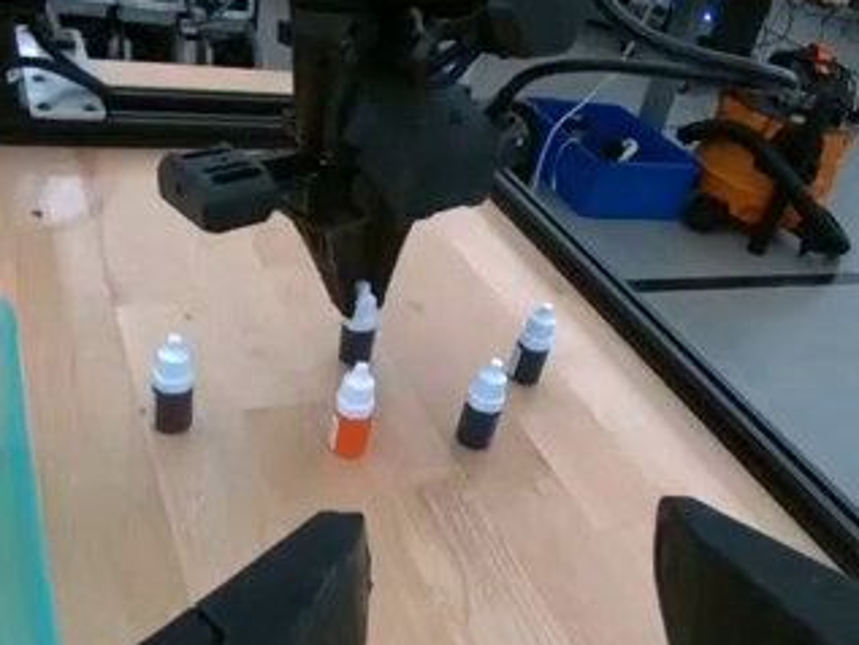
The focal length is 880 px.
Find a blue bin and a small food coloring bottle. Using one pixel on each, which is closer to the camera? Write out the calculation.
Blue bin: at (638, 188), depth ≈ 277.1 cm
Small food coloring bottle: at (356, 399), depth ≈ 40.1 cm
Comparison: 40.1 < 277.1
Answer: small food coloring bottle
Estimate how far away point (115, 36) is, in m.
2.10
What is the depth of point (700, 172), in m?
2.84
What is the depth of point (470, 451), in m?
0.44
